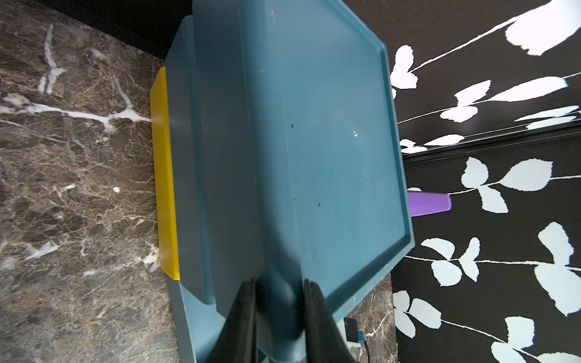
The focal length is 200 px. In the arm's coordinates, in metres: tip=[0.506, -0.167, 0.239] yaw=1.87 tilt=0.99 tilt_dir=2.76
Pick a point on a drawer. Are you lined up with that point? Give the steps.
Drawer: pixel (313, 158)
Where the gripper would land if it went straight down: (179, 258)
Offset right in the picture ≈ 0.021 m
Offset up in the picture ≈ 0.065 m
Picture right, in the arm's axes = (cos(yaw), sin(yaw)) = (cos(1.87), sin(1.87)) = (-0.295, 0.956)
Picture up, in the arm's axes = (-sin(yaw), cos(yaw)) = (-0.956, -0.295)
Move = offset right * picture right + offset up * picture up = 0.021 * (-0.295, 0.956) + 0.065 * (-0.956, -0.295) = (-0.068, 0.001) m
Goal = tip + move = (0.506, -0.167) + (-0.068, 0.001) = (0.438, -0.166) m
Length of the move = sqrt((-0.068)^2 + 0.001^2) = 0.068 m
Lined up (within 0.02 m)? 0.068 >= 0.02, so no
